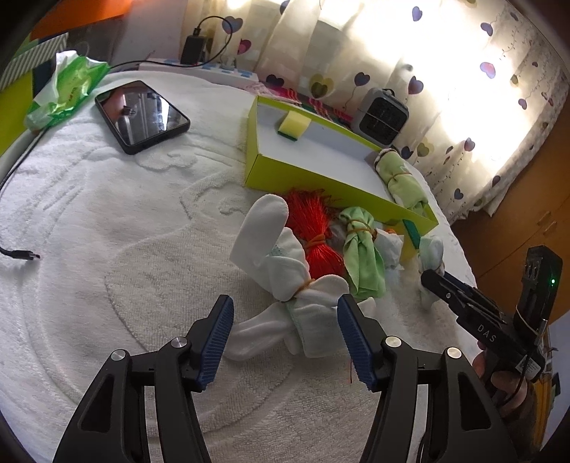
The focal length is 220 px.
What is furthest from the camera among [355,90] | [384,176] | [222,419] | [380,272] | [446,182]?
[446,182]

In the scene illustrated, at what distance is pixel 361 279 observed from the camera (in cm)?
16.2

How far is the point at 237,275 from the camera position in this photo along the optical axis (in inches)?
5.54

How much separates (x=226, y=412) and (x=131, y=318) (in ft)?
0.241

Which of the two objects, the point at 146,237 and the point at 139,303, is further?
the point at 146,237

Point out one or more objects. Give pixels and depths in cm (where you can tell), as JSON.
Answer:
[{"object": "yellow-green tray", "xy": [323, 185], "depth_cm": 18.7}, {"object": "green wipes pack", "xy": [64, 91]}, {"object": "phone", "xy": [143, 116], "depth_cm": 16.8}]

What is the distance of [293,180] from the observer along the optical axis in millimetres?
180

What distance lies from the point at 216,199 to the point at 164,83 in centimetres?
25.6

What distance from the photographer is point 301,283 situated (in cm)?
12.2

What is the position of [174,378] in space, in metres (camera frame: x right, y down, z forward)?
(-0.035, 0.044, 0.054)

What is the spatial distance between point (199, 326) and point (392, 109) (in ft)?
1.709

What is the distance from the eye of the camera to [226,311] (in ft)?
0.328

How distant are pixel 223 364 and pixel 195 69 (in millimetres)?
459

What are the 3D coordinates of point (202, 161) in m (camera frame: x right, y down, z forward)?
(-0.075, -0.073, 0.181)

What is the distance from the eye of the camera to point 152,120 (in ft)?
0.560

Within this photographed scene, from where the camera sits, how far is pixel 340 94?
1.540ft

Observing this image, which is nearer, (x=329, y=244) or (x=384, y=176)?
(x=329, y=244)

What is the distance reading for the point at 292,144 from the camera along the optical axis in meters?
0.255
